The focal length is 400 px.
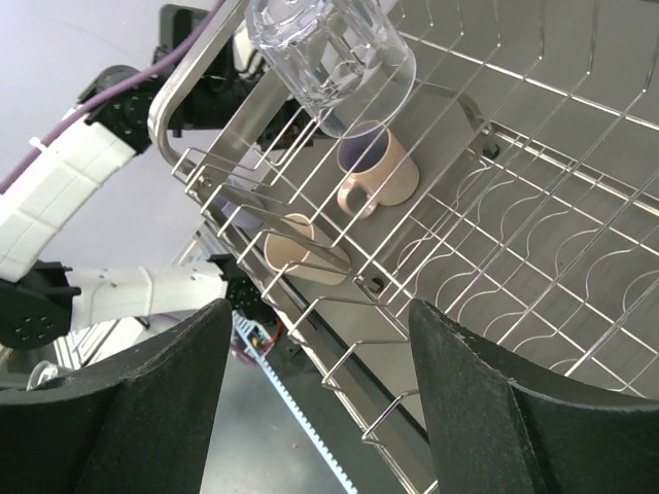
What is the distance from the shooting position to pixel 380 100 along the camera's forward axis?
265mm

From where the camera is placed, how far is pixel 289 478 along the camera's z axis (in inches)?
23.27

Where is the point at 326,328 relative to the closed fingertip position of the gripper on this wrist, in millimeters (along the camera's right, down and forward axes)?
(0, 105, 497)

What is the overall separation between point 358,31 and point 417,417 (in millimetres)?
464

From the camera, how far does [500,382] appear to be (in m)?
0.076

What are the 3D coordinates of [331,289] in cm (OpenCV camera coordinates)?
(0.3, 6.4, 66.4)

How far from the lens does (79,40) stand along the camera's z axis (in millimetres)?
600

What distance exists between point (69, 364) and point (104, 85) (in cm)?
88.0

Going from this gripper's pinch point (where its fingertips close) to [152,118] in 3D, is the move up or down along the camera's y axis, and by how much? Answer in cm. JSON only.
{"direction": "up", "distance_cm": 11.6}

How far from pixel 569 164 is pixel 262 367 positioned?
55.0cm

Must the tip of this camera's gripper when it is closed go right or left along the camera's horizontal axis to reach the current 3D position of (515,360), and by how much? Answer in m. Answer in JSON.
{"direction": "right", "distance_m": 0.045}

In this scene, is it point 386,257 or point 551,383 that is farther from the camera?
point 386,257

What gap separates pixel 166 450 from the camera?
0.282ft

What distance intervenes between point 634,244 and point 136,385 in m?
0.531

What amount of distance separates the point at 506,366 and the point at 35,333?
492 millimetres

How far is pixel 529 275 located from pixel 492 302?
56 millimetres

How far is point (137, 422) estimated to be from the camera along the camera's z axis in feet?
0.239

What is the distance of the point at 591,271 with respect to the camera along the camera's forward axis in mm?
462

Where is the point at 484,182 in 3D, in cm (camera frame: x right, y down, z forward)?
(22.1, -9.7, 57.4)

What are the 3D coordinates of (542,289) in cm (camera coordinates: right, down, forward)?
(26.1, 4.8, 49.2)

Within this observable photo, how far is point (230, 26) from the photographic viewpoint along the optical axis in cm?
28.3

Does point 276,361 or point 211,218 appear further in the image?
point 276,361

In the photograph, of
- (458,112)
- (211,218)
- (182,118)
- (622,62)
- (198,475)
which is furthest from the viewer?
(458,112)

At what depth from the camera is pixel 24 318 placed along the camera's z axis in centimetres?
40.9

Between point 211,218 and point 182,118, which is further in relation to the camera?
point 182,118

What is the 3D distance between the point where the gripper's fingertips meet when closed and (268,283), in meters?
0.110

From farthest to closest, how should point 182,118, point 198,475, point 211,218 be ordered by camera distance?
point 182,118, point 211,218, point 198,475
